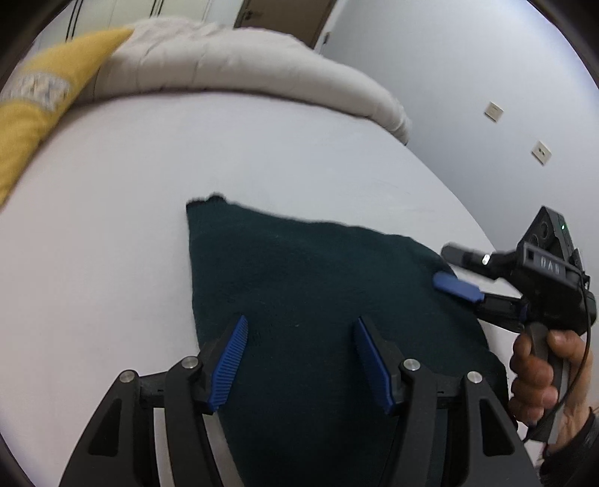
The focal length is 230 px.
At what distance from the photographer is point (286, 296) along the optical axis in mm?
148

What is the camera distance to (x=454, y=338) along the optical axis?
0.537 ft

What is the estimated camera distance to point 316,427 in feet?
0.332

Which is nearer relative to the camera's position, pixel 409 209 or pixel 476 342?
pixel 476 342

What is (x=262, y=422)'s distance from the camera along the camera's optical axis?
97 millimetres

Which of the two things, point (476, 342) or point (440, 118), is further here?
point (440, 118)

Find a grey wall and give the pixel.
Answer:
[467,75]

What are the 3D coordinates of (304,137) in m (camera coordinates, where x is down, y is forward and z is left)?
(-0.209, 0.360, -0.008)

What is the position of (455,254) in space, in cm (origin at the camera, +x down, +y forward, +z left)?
(-0.5, 19.0, -15.2)

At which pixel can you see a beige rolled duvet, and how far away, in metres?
[243,63], 0.345 metres

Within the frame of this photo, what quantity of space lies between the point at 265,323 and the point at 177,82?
0.514m

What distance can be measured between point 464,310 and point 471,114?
1.242 meters

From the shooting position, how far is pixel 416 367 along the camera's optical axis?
0.234 feet

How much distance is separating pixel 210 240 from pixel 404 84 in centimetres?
163.9

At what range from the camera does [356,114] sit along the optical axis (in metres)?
0.549

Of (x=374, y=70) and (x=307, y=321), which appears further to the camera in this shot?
(x=374, y=70)

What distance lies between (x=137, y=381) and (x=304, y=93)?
595 millimetres

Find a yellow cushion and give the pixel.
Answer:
(33,112)

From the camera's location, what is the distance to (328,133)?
402mm

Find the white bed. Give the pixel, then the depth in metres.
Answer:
[112, 195], 0.167 metres

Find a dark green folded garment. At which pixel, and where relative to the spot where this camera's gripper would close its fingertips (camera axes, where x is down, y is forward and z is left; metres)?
(310, 284), offset (-0.017, 0.027, -0.008)

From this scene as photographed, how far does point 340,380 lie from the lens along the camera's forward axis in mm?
119
